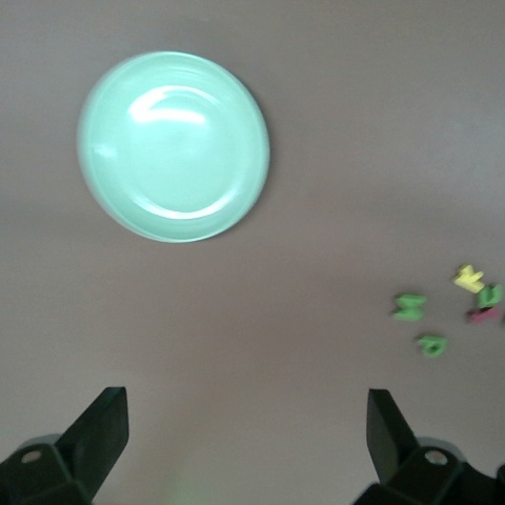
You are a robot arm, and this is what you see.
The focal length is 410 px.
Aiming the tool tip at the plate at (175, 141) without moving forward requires 99 mm to the left and 165 mm up.
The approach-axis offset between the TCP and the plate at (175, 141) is 306 mm.
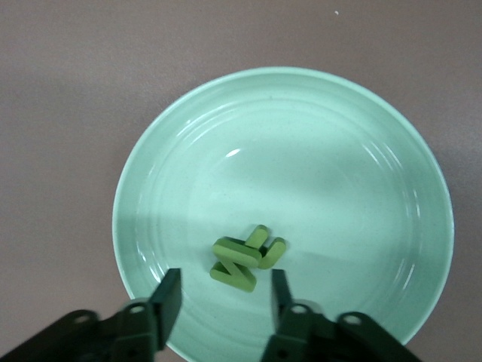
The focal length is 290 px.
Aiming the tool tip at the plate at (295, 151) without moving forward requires 42 mm to the right and 81 mm up.
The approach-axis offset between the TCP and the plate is 23 mm.
